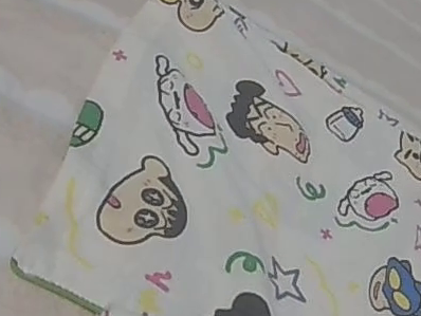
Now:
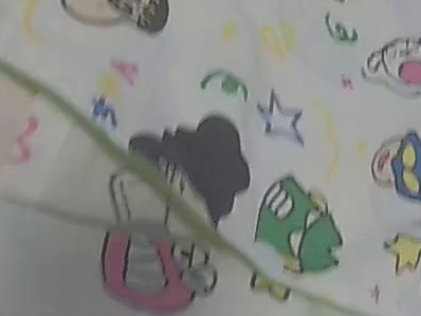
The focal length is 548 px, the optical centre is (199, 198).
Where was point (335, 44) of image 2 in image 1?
[310, 203]
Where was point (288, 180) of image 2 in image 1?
out of view
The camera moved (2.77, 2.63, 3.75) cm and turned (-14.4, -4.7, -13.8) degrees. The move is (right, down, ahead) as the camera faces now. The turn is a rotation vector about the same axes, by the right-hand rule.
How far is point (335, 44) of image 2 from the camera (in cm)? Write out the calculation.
Same point in image 1: (310, 203)
Lens distortion: too large to triangulate
Estimated depth ≈ 26.7 cm
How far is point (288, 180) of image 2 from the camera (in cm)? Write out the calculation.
Same point in image 1: out of view, so can't triangulate
Estimated depth ≈ 23.4 cm
